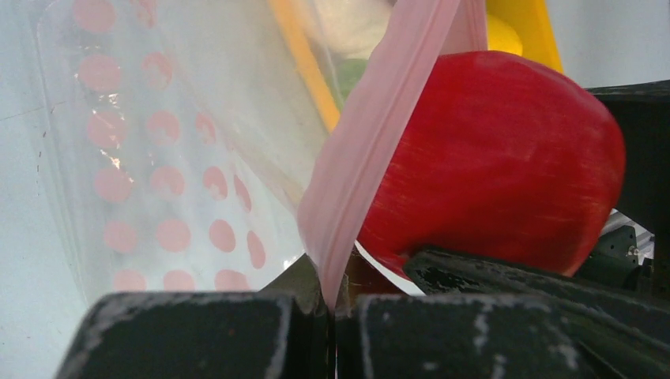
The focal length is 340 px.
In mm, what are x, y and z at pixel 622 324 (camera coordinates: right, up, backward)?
(52, -25, -61)

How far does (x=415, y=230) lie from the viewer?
0.10 meters

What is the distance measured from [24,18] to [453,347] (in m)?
0.35

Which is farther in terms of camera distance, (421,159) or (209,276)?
(209,276)

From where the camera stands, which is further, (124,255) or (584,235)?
(124,255)

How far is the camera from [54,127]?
0.847 feet

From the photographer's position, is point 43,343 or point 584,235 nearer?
point 584,235

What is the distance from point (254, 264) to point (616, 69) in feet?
1.71

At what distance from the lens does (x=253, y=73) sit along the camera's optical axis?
0.30m

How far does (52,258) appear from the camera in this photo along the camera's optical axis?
0.27 m

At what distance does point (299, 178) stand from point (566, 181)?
0.26 meters

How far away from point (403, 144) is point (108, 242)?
11.14 inches

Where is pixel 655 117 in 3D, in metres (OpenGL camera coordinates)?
(0.104, 0.024, -0.110)

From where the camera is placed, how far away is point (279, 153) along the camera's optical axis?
31.7cm

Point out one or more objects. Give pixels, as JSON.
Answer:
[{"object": "thin pink zipper", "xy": [379, 134]}]

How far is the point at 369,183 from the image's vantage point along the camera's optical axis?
9.6 cm

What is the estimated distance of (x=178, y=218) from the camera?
0.968 ft

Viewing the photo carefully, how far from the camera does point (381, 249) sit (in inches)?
3.94
